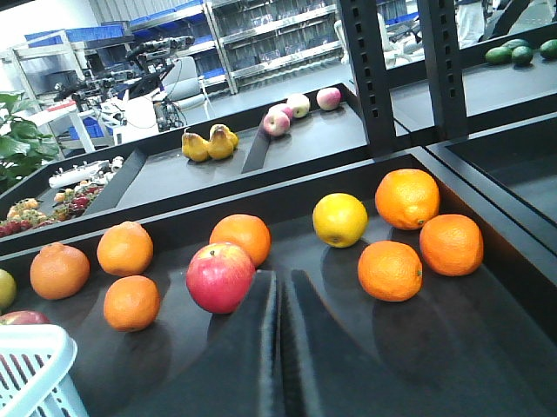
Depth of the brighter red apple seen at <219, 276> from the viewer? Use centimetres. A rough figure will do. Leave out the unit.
54

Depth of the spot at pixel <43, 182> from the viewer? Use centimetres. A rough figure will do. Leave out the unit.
154

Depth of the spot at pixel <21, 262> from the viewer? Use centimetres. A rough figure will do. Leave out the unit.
85

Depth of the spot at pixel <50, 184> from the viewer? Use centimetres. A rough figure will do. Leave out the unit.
151

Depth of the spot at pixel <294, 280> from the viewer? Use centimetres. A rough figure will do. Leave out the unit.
11

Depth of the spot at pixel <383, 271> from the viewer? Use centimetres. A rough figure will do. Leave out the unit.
50

